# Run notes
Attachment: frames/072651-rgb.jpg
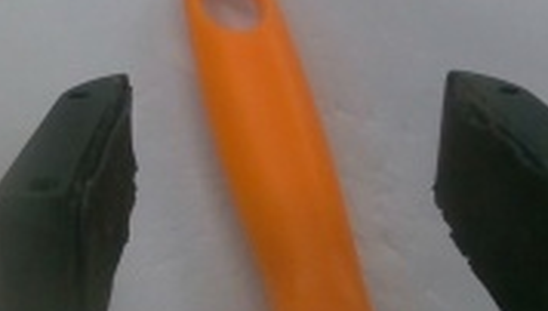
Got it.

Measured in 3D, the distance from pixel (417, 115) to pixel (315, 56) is 0.029 m.
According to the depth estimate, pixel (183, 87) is 0.165 m from the camera.
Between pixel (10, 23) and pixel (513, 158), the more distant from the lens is pixel (10, 23).
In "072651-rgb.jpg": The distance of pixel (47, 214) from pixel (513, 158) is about 0.052 m.
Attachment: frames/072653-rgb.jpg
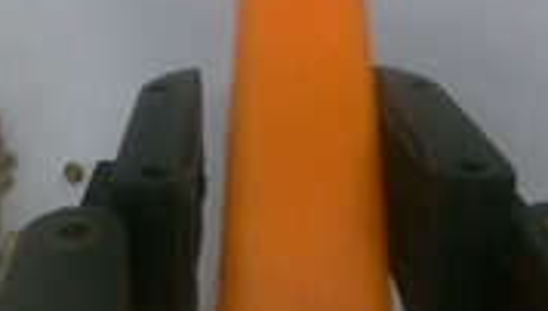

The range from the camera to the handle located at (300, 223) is 0.084 m.
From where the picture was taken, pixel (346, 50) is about 0.099 m away.
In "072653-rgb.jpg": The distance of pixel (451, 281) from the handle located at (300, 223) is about 0.018 m.
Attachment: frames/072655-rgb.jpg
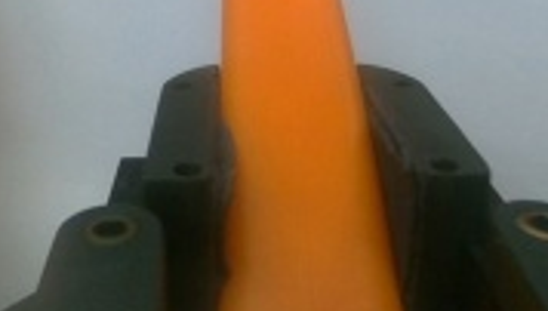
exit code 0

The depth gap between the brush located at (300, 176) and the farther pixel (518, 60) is 0.161 m.
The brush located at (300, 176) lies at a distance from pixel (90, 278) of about 0.034 m.
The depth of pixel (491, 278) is 0.074 m.
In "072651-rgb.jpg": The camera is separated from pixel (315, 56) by 0.173 m.
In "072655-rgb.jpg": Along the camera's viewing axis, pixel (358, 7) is 0.278 m out.
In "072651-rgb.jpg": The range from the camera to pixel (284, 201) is 0.143 m.
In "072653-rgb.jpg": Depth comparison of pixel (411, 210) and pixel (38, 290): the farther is pixel (411, 210).
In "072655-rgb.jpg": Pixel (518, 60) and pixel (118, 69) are 0.154 m apart.
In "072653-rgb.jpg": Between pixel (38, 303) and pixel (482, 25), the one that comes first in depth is pixel (38, 303).
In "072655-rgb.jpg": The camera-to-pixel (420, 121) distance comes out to 0.090 m.
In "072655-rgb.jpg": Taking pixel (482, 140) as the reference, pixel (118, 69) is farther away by 0.039 m.
